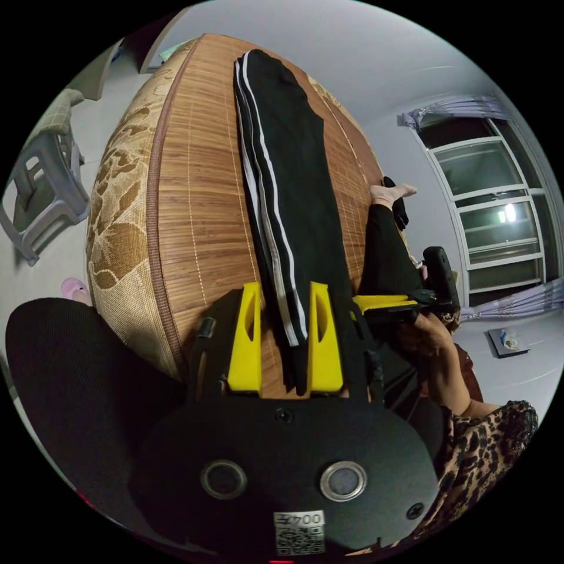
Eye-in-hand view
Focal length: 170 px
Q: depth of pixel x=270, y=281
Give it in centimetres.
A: 26.1 cm
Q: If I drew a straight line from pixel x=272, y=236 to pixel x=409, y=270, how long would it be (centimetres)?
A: 51.7 cm
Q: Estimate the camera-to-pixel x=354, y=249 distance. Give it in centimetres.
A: 52.0 cm
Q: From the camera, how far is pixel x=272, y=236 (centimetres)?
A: 23.4 cm
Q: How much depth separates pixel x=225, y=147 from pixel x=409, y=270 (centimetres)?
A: 25.3 cm
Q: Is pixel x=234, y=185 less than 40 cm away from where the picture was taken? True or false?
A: true
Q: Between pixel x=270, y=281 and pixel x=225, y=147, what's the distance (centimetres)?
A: 26.4 cm
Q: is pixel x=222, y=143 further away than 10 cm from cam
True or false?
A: true
